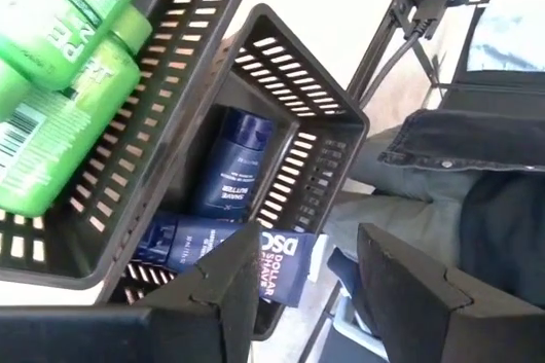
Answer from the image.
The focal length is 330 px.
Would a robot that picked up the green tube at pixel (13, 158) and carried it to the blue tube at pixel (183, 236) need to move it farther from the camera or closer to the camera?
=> Farther.
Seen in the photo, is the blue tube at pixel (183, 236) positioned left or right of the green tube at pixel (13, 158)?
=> Right.
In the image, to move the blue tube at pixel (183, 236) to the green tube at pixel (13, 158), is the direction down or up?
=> Up.
